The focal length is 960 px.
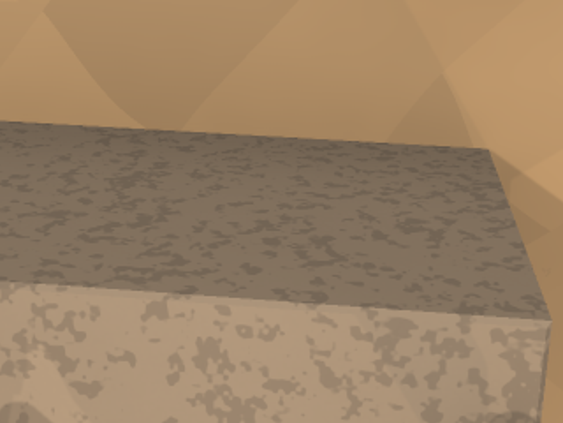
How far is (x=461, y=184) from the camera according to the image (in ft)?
0.621

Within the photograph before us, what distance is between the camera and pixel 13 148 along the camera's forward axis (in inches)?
8.00

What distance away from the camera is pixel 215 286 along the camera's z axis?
140 millimetres

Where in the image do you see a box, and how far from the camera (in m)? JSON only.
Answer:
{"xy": [120, 342], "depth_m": 0.140}

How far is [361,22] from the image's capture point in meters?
0.209
